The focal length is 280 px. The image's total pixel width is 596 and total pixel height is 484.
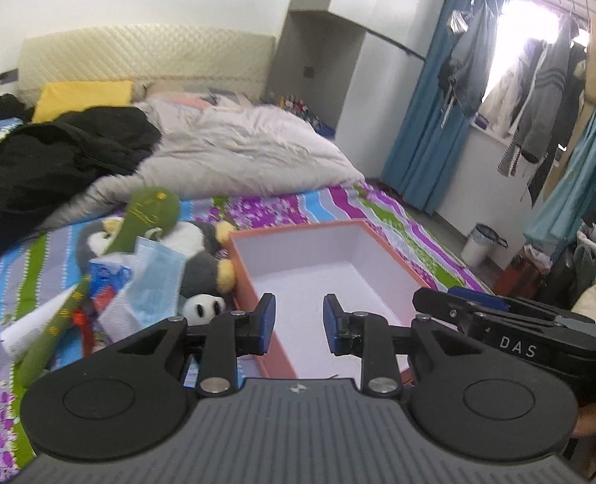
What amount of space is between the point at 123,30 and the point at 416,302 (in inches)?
78.06

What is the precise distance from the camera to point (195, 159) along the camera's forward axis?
73.3 centimetres

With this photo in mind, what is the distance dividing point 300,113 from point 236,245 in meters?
1.73

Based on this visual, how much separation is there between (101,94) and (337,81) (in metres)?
1.60

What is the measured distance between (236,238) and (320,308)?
0.21 metres

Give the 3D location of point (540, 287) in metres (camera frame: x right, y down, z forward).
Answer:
(1.394, 0.274, 1.179)

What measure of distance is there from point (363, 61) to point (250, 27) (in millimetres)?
832

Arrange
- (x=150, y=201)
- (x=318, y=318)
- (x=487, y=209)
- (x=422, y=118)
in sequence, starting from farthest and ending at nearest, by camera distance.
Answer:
(x=422, y=118)
(x=487, y=209)
(x=318, y=318)
(x=150, y=201)

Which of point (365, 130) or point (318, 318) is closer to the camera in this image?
point (318, 318)

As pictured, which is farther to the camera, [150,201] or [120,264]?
[150,201]

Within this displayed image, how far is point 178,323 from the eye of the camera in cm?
9.1

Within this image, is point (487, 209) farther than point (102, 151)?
Yes

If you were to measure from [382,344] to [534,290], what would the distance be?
5.854 feet

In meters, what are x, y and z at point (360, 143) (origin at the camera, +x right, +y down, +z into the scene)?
(0.508, -0.798, 2.167)

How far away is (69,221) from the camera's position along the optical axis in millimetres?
506

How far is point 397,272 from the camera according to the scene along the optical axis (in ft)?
1.80

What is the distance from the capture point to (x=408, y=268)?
522mm

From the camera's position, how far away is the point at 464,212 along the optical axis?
2.12m

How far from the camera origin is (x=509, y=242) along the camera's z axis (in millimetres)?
1788

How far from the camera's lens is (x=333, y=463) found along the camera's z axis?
39mm

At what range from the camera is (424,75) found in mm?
1920

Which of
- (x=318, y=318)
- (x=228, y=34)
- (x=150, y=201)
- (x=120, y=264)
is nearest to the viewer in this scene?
(x=120, y=264)

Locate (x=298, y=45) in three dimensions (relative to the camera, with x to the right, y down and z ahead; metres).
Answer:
(0.002, -1.481, 1.773)
